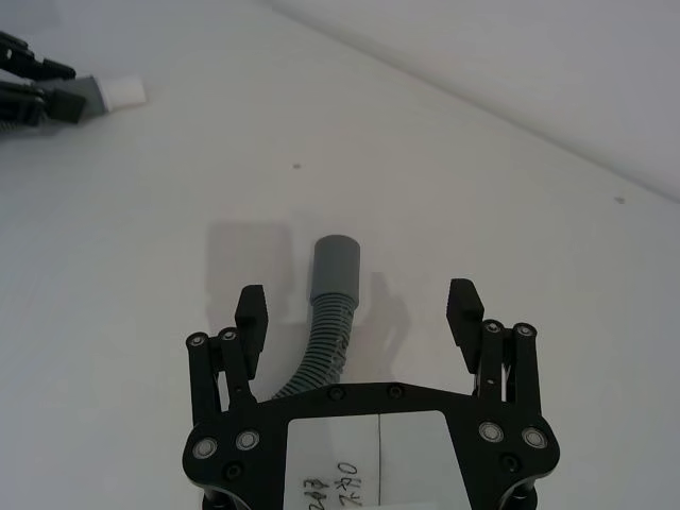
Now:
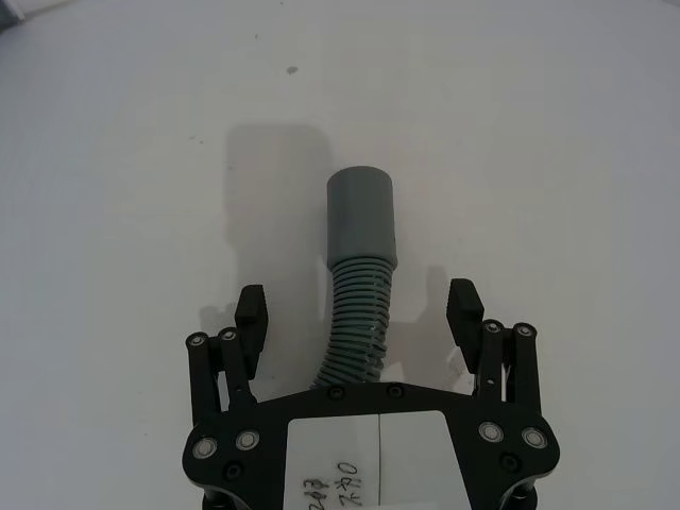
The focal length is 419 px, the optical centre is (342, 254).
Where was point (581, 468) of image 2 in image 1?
hidden
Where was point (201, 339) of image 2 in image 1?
on the gripper
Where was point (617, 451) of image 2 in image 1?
hidden
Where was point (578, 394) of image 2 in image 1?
hidden
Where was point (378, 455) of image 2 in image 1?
on the gripper
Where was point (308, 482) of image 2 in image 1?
on the gripper
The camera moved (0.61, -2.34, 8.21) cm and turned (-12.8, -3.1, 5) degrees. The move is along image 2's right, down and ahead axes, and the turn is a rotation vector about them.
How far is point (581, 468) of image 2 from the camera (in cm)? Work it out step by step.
Same point in image 1: hidden, so can't triangulate
Depth ≈ 17.4 cm
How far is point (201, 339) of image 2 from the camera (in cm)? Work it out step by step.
Same point in image 1: it moves with the camera, so can't triangulate
Depth ≈ 15.4 cm
